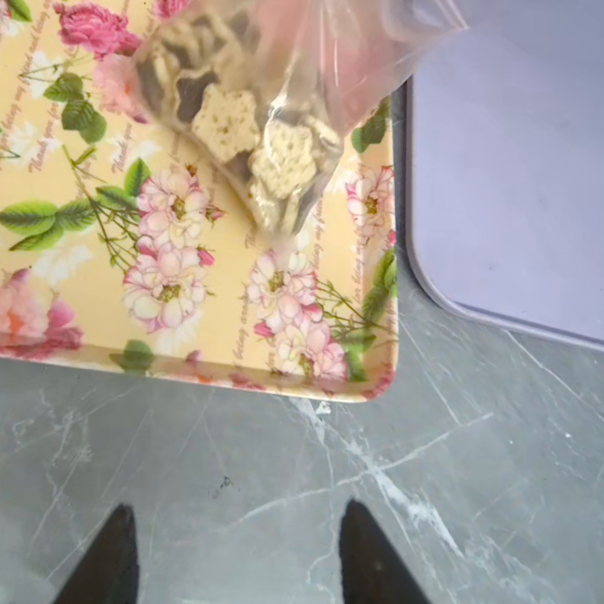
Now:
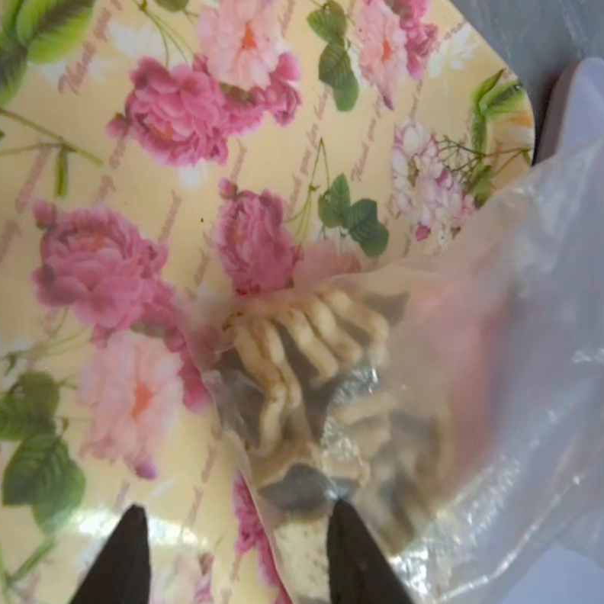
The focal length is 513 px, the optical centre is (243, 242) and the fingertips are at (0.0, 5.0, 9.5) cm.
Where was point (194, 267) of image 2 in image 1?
[145, 24]
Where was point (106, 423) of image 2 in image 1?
[111, 95]
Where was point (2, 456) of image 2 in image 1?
[59, 108]
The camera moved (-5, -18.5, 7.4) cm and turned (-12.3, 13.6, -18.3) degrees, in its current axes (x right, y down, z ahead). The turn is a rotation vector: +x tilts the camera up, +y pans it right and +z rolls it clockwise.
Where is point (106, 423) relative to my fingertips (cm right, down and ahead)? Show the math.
Match in image 1: (111, 95)
Lens distortion: small
Corrected for the turn = (111, 95) rotated by (12.3, -13.6, 18.3) degrees = (35, -117)
Disparity in y = -117 - 423 = -540 px
Pixels from centre = -117 - 242 = -359 px
Depth = (focal length * move down - pixels from centre * move ahead) / disparity = (513 * (-18.5) - (-359) * 7.4) / (-540) = (-9490.5 - (-2656.6)) / (-540) = -6833.9 / (-540) = 12.7 cm
Right of the camera ~ -3.4 cm
Down from the camera ~ 4.2 cm
From the fingertips = (right, down, depth) - fingertips = (-3.4, 4.2, 12.7) - (0.0, 5.0, 9.5) = (-3.4, -0.8, 3.2) cm
Would the fingertips close on that exact spot? no
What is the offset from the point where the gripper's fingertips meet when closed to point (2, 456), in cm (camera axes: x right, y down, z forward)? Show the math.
Match in image 1: (59, 108)
Lens distortion: small
Corrected for the turn = (59, 108) rotated by (12.3, -13.6, 18.3) degrees = (-35, -130)
Disparity in y = -130 - 456 = -586 px
Pixels from centre = -130 - 242 = -372 px
Depth = (focal length * move down - pixels from centre * move ahead) / disparity = (513 * (-18.5) - (-372) * 7.4) / (-586) = (-9490.5 - (-2752.8)) / (-586) = -6737.7 / (-586) = 11.5 cm
Right of the camera ~ -5.4 cm
Down from the camera ~ 4.5 cm
From the fingertips = (right, down, depth) - fingertips = (-5.4, 4.5, 11.5) - (0.0, 5.0, 9.5) = (-5.4, -0.5, 2.0) cm
Would the fingertips close on that exact spot? no
